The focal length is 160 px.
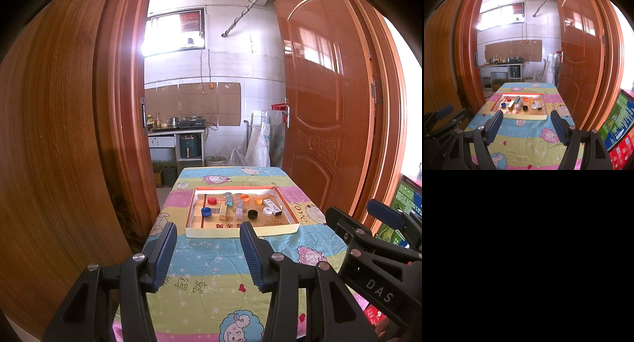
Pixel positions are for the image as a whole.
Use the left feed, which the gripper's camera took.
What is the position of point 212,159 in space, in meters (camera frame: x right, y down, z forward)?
(0.049, -0.336, 2.219)

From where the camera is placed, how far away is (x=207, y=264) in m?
0.316

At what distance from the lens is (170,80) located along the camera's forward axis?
1967 mm

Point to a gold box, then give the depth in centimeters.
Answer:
(223, 211), 45.7 centimeters

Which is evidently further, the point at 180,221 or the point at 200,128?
the point at 200,128

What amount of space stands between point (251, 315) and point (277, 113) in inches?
84.50

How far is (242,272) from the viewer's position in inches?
11.47

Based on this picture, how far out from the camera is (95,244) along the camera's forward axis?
0.687 ft

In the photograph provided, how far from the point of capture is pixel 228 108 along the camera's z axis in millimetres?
2128

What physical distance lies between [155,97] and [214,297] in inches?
98.64

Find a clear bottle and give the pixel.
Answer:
(239, 211)

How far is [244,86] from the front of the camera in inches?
78.21

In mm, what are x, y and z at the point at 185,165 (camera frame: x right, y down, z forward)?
(-318, -243, 2068)

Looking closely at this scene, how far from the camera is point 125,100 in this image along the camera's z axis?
0.289 metres

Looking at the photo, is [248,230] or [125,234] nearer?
[248,230]

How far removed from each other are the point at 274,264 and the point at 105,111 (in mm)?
359

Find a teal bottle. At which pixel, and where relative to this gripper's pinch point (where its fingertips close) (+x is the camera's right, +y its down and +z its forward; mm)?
(229,199), offset (65, 16, 400)

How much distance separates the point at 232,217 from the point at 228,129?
6.545ft

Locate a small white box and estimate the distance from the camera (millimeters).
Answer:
(272,207), 474 millimeters

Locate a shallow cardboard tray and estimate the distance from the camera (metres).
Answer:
[287, 210], 0.448 metres

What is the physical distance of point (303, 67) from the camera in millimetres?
725

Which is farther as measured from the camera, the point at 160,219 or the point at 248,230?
the point at 160,219
